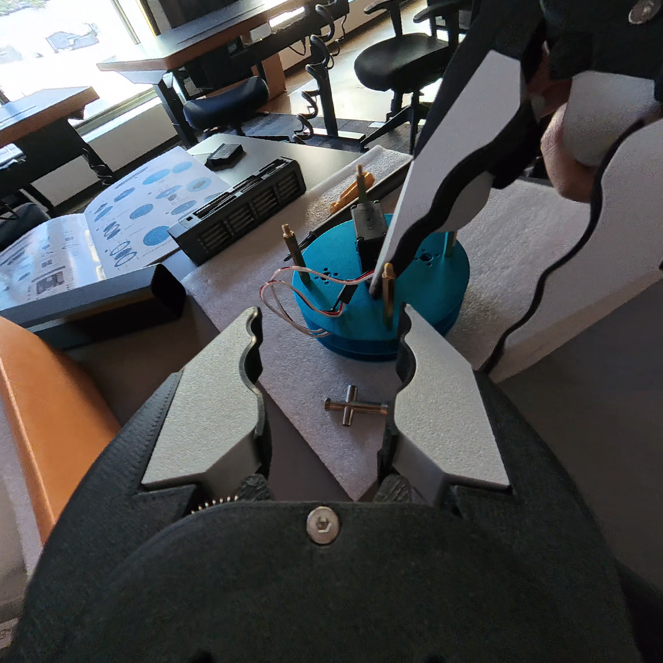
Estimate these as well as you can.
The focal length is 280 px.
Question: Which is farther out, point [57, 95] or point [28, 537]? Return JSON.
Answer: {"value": "point [57, 95]"}

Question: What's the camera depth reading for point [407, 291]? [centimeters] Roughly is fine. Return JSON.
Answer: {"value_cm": 18}

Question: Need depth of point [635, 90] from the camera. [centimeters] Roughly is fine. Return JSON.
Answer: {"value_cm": 9}

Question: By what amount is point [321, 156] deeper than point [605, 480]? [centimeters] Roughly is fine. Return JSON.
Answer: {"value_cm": 27}

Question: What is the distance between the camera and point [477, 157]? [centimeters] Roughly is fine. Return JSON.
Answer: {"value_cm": 11}

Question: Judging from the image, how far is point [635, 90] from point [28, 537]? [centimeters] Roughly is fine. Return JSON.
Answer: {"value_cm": 27}

